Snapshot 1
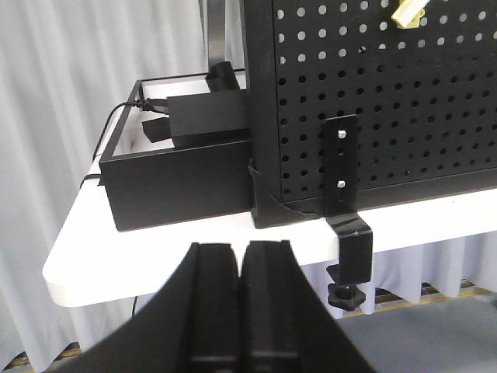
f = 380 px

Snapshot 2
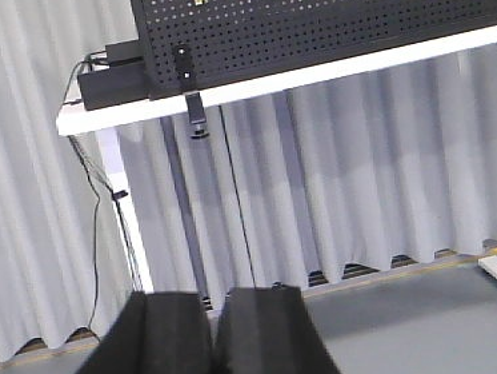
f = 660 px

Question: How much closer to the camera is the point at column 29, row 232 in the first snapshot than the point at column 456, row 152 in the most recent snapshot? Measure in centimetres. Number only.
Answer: 103.2

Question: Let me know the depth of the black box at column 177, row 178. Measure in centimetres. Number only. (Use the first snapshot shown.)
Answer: 34.8

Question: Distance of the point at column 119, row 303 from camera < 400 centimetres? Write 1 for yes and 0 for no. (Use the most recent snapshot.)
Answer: 1

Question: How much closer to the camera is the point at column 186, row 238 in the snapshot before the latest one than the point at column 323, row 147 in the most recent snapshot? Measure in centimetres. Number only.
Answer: 172.1

